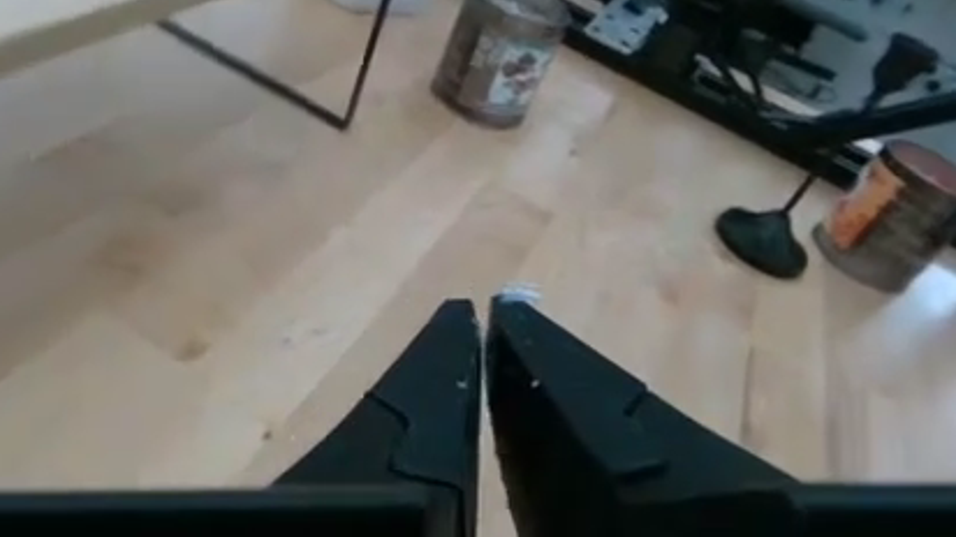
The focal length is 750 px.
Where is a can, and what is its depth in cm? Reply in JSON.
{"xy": [917, 197], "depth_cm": 51.5}
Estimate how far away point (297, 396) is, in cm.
31.7
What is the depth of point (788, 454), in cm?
38.4
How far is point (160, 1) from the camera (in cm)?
25.0
